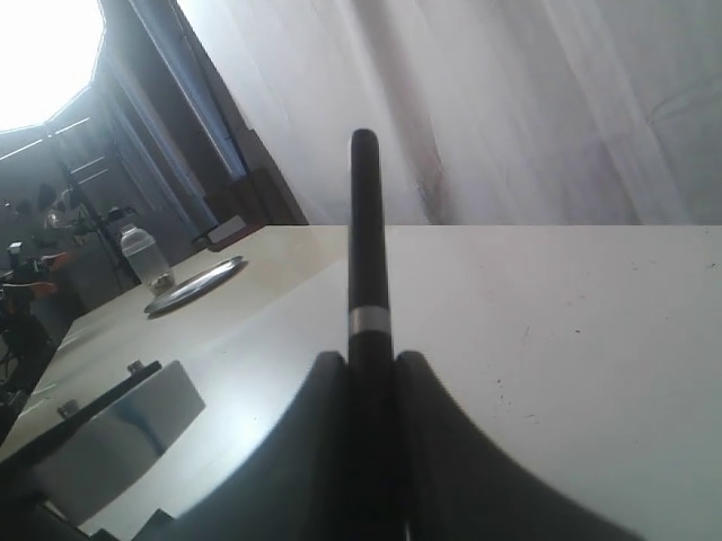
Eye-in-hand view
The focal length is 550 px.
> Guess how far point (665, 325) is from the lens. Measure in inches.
12.7 in
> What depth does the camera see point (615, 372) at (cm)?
30.6 cm
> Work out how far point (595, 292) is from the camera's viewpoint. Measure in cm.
39.8 cm
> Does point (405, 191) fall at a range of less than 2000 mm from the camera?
Yes
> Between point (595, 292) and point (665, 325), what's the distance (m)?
0.076 m
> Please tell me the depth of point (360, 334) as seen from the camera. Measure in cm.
11.5 cm
